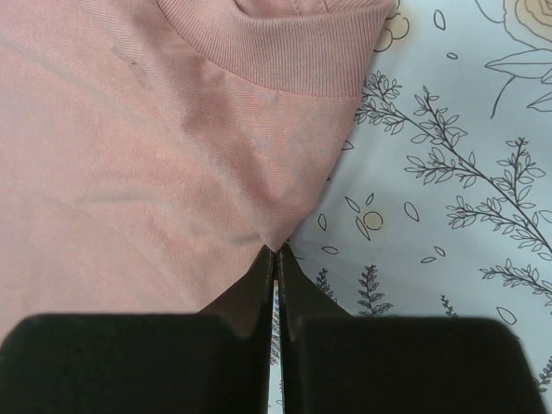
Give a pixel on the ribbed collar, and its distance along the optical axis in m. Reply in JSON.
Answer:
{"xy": [289, 52], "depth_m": 0.123}

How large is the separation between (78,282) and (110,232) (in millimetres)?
47

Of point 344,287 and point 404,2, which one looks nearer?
point 404,2

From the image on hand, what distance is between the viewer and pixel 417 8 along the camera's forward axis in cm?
10.8

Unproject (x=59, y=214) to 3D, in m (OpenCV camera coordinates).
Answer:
(-0.115, 0.004, 0.194)

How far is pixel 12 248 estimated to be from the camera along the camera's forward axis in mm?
217

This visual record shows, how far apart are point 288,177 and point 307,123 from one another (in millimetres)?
22

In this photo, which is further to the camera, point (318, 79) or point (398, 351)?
point (318, 79)

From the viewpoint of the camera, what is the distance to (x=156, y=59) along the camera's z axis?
13.8cm

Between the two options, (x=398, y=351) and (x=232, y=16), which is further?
(x=232, y=16)

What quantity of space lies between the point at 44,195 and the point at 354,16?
0.578 feet

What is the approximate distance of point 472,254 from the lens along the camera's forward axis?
0.418ft

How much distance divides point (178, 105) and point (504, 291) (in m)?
0.137

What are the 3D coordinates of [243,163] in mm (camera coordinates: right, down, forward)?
(-13, -17, 142)

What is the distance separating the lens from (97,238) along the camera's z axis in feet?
0.623

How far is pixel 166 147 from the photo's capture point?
0.156 m

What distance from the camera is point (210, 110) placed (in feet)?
0.460

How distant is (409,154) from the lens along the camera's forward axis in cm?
12.3
